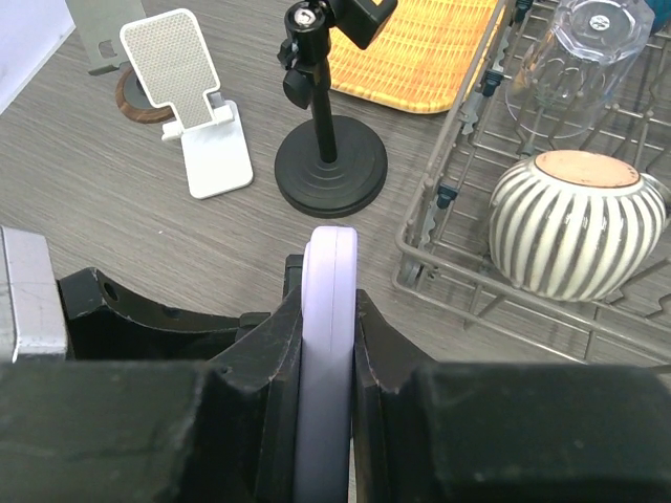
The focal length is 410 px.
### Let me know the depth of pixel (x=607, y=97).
Roughly 0.324 m from the viewpoint.

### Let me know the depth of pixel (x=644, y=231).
Roughly 0.228 m from the viewpoint.

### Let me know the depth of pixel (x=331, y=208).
Roughly 0.383 m from the viewpoint.

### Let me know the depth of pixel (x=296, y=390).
Roughly 0.085 m from the viewpoint.

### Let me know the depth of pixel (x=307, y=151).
Roughly 0.402 m from the viewpoint.

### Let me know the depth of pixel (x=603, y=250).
Roughly 0.230 m from the viewpoint.

